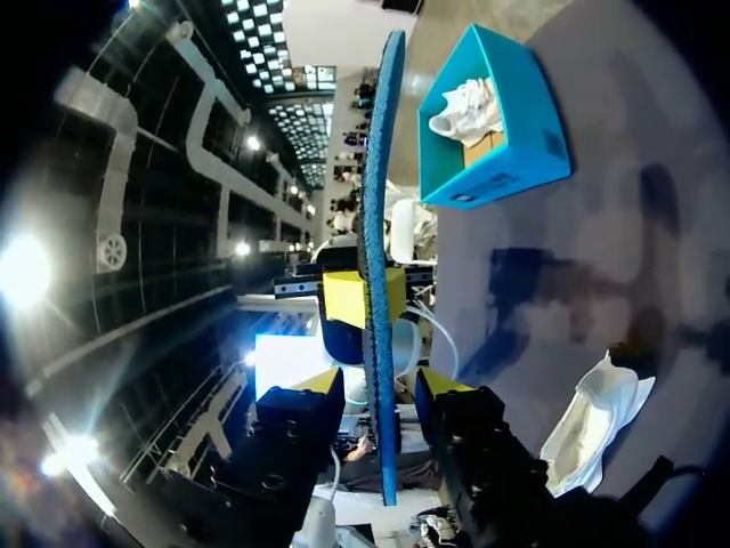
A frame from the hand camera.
**If you measured from the camera, how much farther would pixel (447, 279) be than pixel (331, 293)?
(a) 2 ft
(b) 4 ft**
(a) 2 ft

**Kindly provide the distance between pixel (212, 264) and pixel (196, 160).
(a) 6 ft
(b) 9 ft
(c) 3 ft
(d) 4 ft**
(b) 9 ft

**Which is further into the scene, pixel (346, 126) or pixel (204, 139)?
(a) pixel (204, 139)
(b) pixel (346, 126)**
(b) pixel (346, 126)

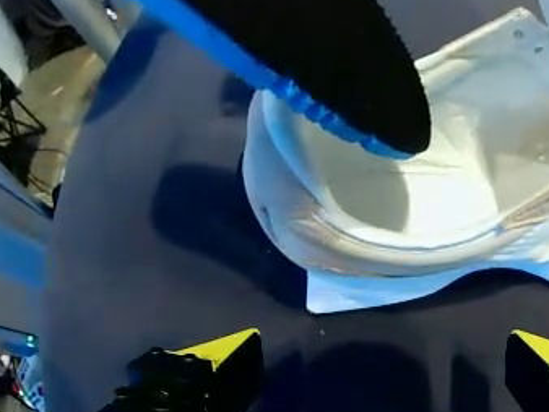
**Which is further into the scene, pixel (398, 404) or pixel (166, 182)?
(a) pixel (398, 404)
(b) pixel (166, 182)**
(b) pixel (166, 182)

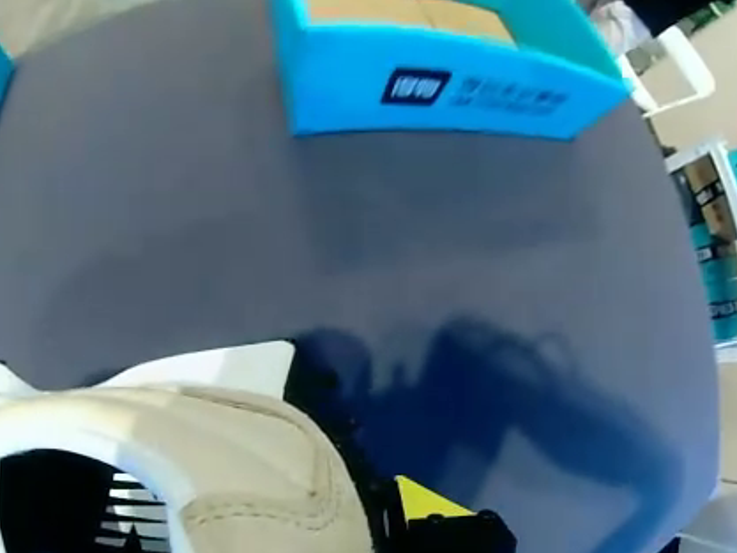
**Which is further into the scene, pixel (430, 195) or pixel (296, 64)?
(a) pixel (296, 64)
(b) pixel (430, 195)**
(b) pixel (430, 195)

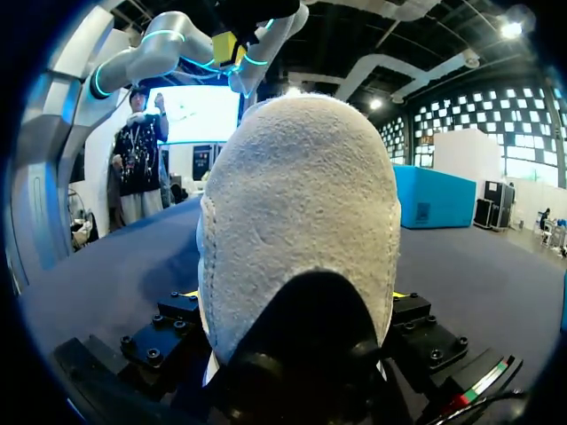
**Which is further into the scene, pixel (197, 153) or pixel (412, 312)?
(a) pixel (197, 153)
(b) pixel (412, 312)**
(a) pixel (197, 153)

